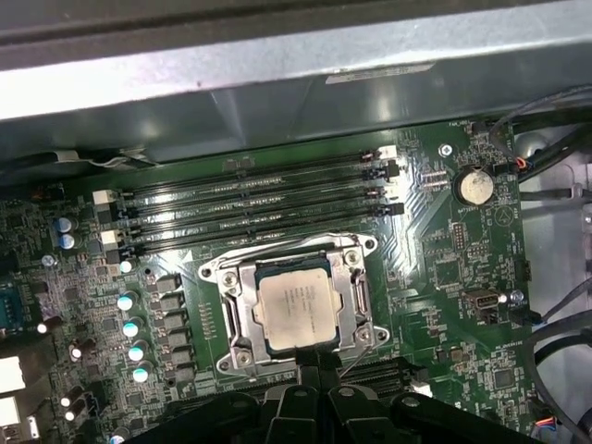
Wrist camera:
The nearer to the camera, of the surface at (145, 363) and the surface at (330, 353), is the surface at (330, 353).
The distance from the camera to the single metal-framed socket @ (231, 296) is 20.7 centimetres.
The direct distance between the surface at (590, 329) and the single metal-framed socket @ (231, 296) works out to 24.0 centimetres.
